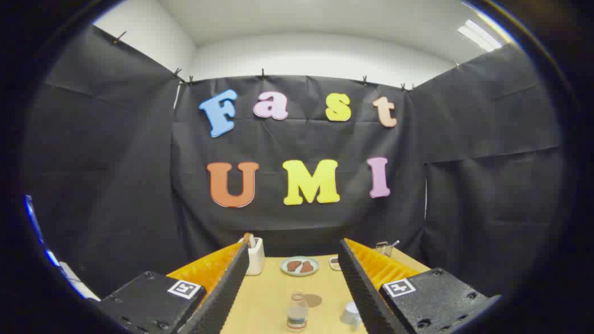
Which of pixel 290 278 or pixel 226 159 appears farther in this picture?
pixel 226 159

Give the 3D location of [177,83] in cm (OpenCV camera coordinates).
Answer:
(-86.2, -71.4, 102.0)

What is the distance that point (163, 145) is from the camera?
3.006 ft

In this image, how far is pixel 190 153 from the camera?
3.385 ft

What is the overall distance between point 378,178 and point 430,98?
0.873m

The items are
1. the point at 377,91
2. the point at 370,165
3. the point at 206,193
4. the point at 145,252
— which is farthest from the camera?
the point at 377,91

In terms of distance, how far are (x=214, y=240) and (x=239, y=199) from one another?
35.7 centimetres

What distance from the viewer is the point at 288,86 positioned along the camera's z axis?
3.895 ft

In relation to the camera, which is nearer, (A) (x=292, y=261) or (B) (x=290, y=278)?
(B) (x=290, y=278)

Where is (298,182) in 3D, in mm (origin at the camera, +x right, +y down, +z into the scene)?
(9, 104, 1095)

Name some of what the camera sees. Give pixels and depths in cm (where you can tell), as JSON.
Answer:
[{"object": "white holder", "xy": [255, 255], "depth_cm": 73.8}, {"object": "round brown coaster", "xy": [313, 300], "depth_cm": 52.3}, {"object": "wooden table", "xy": [270, 302], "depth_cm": 50.6}, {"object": "small dish", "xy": [334, 263]}, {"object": "plate", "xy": [299, 266], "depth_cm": 82.0}, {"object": "pale cup", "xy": [350, 313]}]

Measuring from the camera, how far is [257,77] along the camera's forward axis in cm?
117.7

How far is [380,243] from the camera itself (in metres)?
0.884

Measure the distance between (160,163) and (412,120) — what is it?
1.815 m

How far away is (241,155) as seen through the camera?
1088 mm

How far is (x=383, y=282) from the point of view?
7.6 cm

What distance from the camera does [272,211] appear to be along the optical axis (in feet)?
3.437

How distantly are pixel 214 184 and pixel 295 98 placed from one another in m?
0.830
